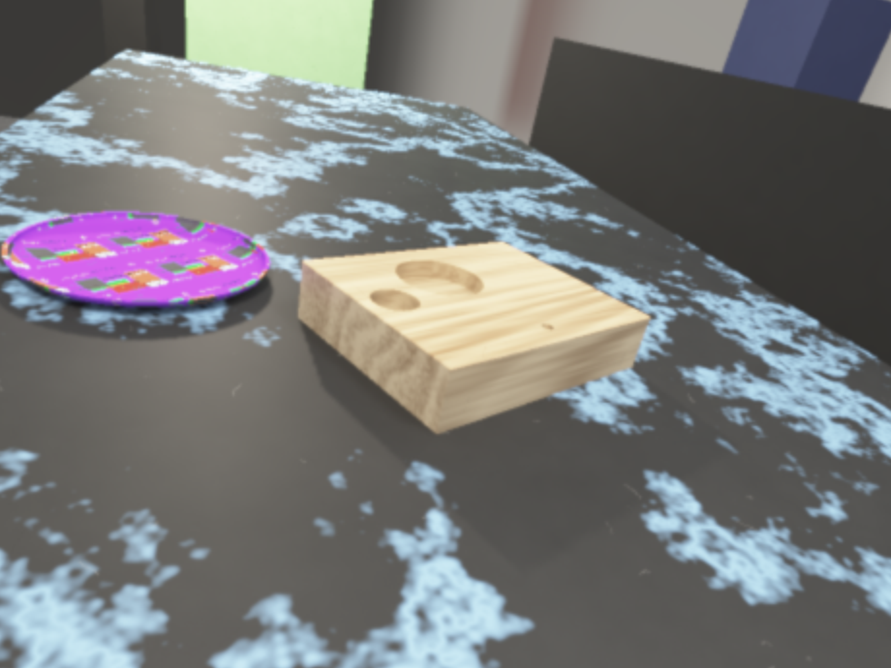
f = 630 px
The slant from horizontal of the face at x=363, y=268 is 0°.
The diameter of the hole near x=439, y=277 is 2.1 inches.
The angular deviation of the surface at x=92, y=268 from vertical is 90°.
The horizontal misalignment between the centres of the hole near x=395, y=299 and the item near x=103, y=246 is 6.6 inches.
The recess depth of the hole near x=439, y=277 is 0.4 inches.
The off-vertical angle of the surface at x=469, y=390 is 0°.
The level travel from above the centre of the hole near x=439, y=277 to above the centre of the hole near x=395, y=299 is 2.0 inches.
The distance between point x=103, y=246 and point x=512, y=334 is 10.5 inches.
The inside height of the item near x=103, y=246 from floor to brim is 0.3 inches.
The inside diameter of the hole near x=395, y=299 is 1.1 inches.
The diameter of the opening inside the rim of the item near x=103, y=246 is 5.5 inches.
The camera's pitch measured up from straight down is 65°.
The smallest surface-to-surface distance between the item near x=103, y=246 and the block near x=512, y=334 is 1.3 inches.
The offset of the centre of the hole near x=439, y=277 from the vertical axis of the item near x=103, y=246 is 7.0 inches.
